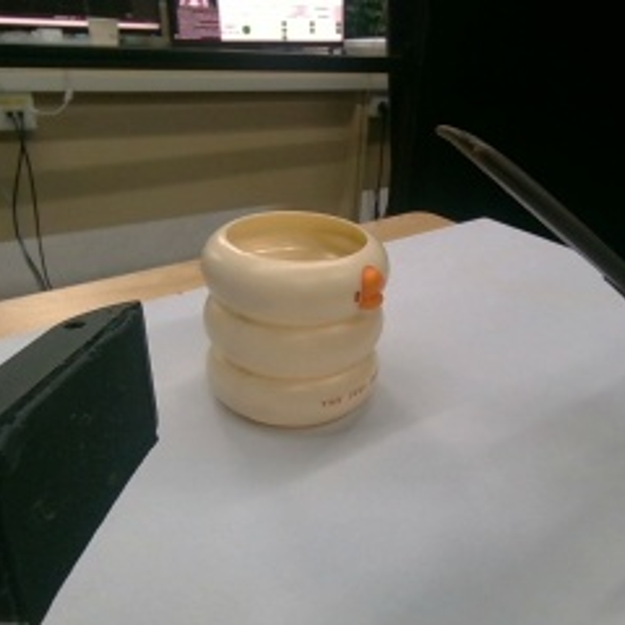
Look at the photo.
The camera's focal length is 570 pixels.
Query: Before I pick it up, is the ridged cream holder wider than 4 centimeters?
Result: yes
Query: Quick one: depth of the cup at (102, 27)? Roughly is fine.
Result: about 147 centimeters
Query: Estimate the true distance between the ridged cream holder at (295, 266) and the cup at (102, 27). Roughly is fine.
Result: about 155 centimeters
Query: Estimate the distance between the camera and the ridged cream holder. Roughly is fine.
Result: about 28 centimeters
